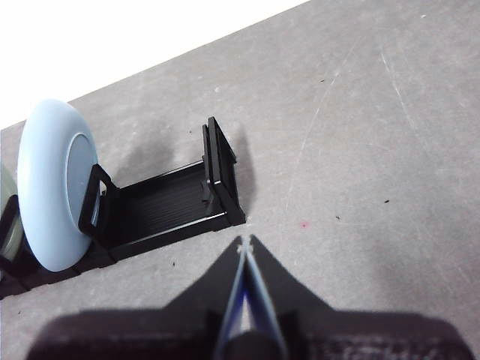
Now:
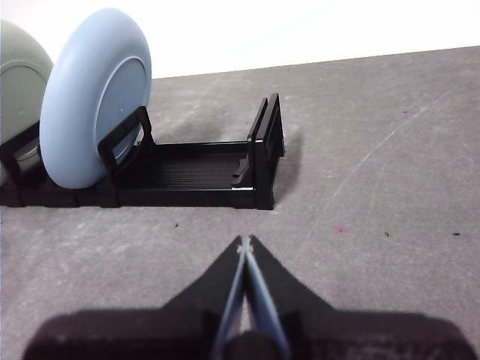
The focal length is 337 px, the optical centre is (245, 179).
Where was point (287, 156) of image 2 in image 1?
[239, 161]
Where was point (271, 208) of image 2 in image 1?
[244, 221]
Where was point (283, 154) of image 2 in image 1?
[235, 161]
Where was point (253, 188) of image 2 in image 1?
[224, 212]
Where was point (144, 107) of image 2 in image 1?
[97, 165]
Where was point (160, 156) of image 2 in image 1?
[128, 196]
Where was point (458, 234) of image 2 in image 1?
[388, 201]
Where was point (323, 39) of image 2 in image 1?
[227, 10]
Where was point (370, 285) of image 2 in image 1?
[337, 268]
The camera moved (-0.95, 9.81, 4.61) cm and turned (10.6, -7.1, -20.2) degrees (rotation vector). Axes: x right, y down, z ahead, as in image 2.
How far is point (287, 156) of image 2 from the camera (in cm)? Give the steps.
In image 1: (239, 161)
Lens distortion: small
With the camera's turn undone = (239, 161) rotated by (-10.6, 7.1, 20.2) degrees = (276, 229)
Disparity in y = 229 − 156 = 73 px
Pixels from centre = 229 − 179 = 50 px
Depth = (focal length × move down − pixels from centre × move ahead) ÷ disparity = (337 × 9.81 − 50 × 4.61) ÷ 73 = (3305.97 − 230.5) ÷ 73 = 3075.47 ÷ 73 = 42.1 cm
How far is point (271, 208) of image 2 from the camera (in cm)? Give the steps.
In image 1: (244, 221)
Lens distortion: small
With the camera's turn undone = (244, 221) rotated by (-10.6, 7.1, 20.2) degrees = (260, 290)
Disparity in y = 290 − 208 = 82 px
Pixels from centre = 290 − 179 = 111 px
Depth = (focal length × move down − pixels from centre × move ahead) ÷ disparity = (337 × 9.81 − 111 × 4.61) ÷ 82 = (3305.97 − 511.71) ÷ 82 = 2794.26 ÷ 82 = 34.1 cm
